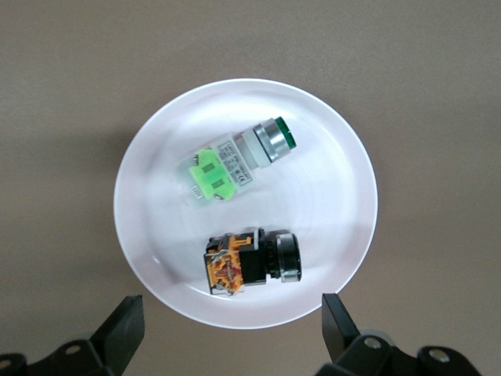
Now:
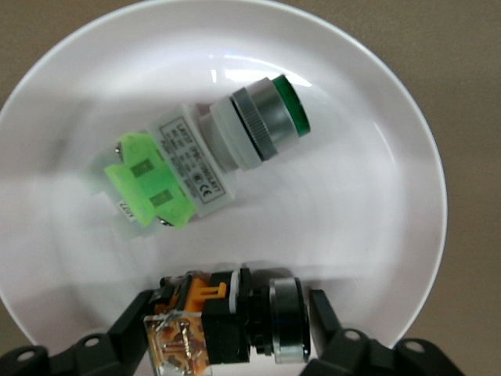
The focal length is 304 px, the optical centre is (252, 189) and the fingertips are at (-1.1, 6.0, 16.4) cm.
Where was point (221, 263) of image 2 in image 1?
[246, 227]
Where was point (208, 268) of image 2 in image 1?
[238, 231]
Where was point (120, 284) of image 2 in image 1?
[184, 242]
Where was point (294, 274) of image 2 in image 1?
[291, 232]
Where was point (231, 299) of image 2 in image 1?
[255, 243]
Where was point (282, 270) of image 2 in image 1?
[283, 231]
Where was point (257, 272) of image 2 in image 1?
[269, 233]
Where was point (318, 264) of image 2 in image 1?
[306, 226]
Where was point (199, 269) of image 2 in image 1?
[232, 231]
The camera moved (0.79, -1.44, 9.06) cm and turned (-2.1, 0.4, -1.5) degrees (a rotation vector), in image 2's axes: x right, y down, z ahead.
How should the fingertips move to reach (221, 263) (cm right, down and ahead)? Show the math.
Same point in image 1: (246, 227)
Lens distortion: small
Without the rotation = (246, 227) rotated by (2.1, -0.4, 1.5) degrees = (243, 216)
Disparity in y = 216 - 263 = -47 px
Pixels from centre = 216 - 189 = 27 px
Depth = (focal length * move down - pixels from centre * move ahead) / disparity = (304 * (-1.44) - 27 * 9.06) / (-47) = (-437.76 - 244.62) / (-47) = -682.38 / (-47) = 14.5 cm
Right of the camera = (x - centre x) * depth / focal length = (221 - 252) * 14.5 / 304 = -1.5 cm
Down from the camera = (y - centre y) * depth / focal length = (263 - 189) * 14.5 / 304 = 3.5 cm
From the fingertips = (right, down, depth) - fingertips = (-1.5, 3.5, 14.5) - (-1.1, 6.0, 16.4) = (-0.4, -2.5, -1.9) cm
Between the fingers? no
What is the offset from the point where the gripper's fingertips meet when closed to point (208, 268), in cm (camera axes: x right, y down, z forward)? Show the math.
Same point in image 1: (238, 231)
Lens distortion: small
Without the rotation = (238, 231) rotated by (2.1, -0.4, 1.5) degrees = (235, 219)
Disparity in y = 219 - 268 = -49 px
Pixels from centre = 219 - 189 = 30 px
Depth = (focal length * move down - pixels from centre * move ahead) / disparity = (304 * (-1.44) - 30 * 9.06) / (-49) = (-437.76 - 271.8) / (-49) = -709.56 / (-49) = 14.5 cm
Right of the camera = (x - centre x) * depth / focal length = (208 - 252) * 14.5 / 304 = -2.1 cm
Down from the camera = (y - centre y) * depth / focal length = (268 - 189) * 14.5 / 304 = 3.8 cm
From the fingertips = (right, down, depth) - fingertips = (-2.1, 3.8, 14.5) - (-1.1, 6.0, 16.4) = (-1.0, -2.2, -1.9) cm
Between the fingers? no
